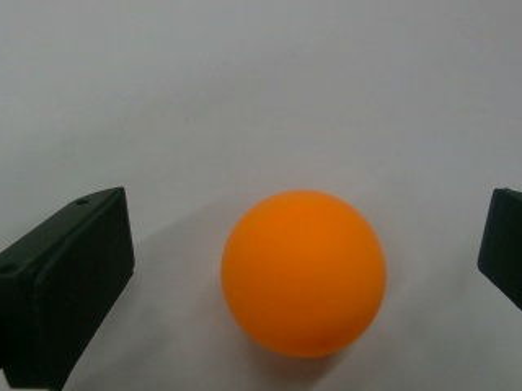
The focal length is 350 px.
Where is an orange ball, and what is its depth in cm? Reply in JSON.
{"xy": [304, 272], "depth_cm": 7.4}
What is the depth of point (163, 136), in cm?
12.7
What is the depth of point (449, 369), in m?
0.10
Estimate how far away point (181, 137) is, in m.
0.13
